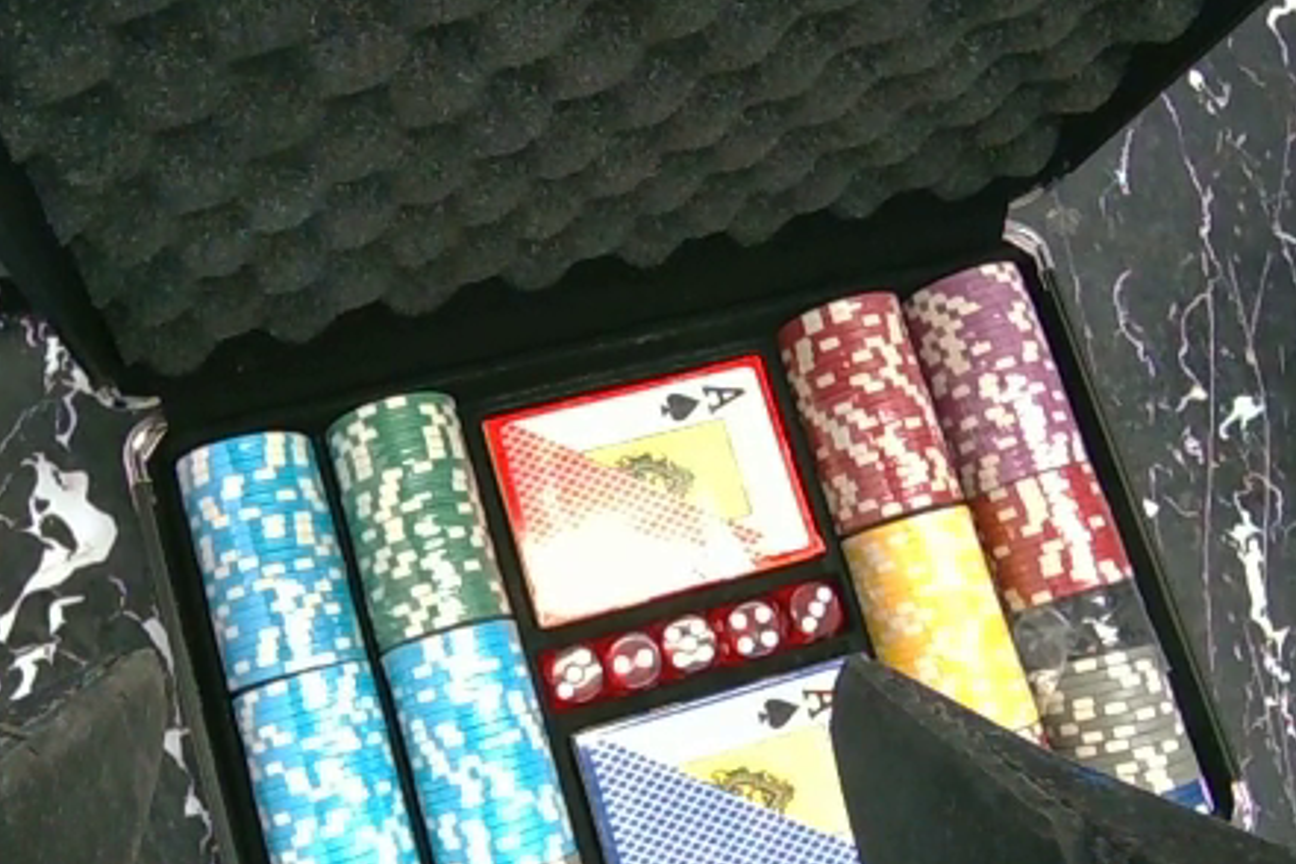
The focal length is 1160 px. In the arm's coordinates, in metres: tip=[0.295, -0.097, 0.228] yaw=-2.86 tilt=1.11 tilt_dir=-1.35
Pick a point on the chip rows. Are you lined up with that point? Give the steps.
Chip rows: at (330, 718)
Going straight down, the gripper lands at: (422, 757)
Offset right in the picture ≈ -0.024 m
Offset up in the picture ≈ 0.009 m
Picture right, in the arm's axes = (cos(yaw), sin(yaw)) = (cos(-2.86), sin(-2.86)) = (-0.961, -0.278)
Picture up, in the arm's axes = (-sin(yaw), cos(yaw)) = (0.278, -0.961)
Move = offset right × picture right + offset up × picture up = -0.024 × (-0.961, -0.278) + 0.009 × (0.278, -0.961) = (0.026, -0.002) m
Goal = tip + move = (0.295, -0.097) + (0.026, -0.002) = (0.321, -0.099) m
Length of the move = √(0.026² + (-0.002)²) = 0.026 m
Lined up (within 0.02 m)? 0.026 ≥ 0.02, so no
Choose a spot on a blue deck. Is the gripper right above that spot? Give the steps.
Blue deck: at (724, 806)
Going straight down, the gripper lands at: (422, 757)
Offset right in the picture ≈ 0.088 m
Offset up in the picture ≈ -0.013 m
Picture right, in the arm's axes = (cos(yaw), sin(yaw)) = (cos(-2.86), sin(-2.86)) = (-0.961, -0.278)
Picture up, in the arm's axes = (-sin(yaw), cos(yaw)) = (0.278, -0.961)
Move = offset right × picture right + offset up × picture up = 0.088 × (-0.961, -0.278) + (-0.013) × (0.278, -0.961) = (-0.088, -0.012) m
Goal = tip + move = (0.295, -0.097) + (-0.088, -0.012) = (0.207, -0.109) m
Length of the move = √((-0.088)² + (-0.012)²) = 0.089 m
Lined up (within 0.02 m)? 0.089 ≥ 0.02, so no
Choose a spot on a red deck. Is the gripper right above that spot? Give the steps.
Red deck: at (650, 489)
Going straight down, the gripper lands at: (422, 757)
Offset right in the picture ≈ 0.068 m
Offset up in the picture ≈ 0.081 m
Picture right, in the arm's axes = (cos(yaw), sin(yaw)) = (cos(-2.86), sin(-2.86)) = (-0.961, -0.278)
Picture up, in the arm's axes = (-sin(yaw), cos(yaw)) = (0.278, -0.961)
Move = offset right × picture right + offset up × picture up = 0.068 × (-0.961, -0.278) + 0.081 × (0.278, -0.961) = (-0.043, -0.097) m
Goal = tip + move = (0.295, -0.097) + (-0.043, -0.097) = (0.252, -0.194) m
Length of the move = √((-0.043)² + (-0.097)²) = 0.106 m
Lined up (within 0.02 m)? 0.106 ≥ 0.02, so no
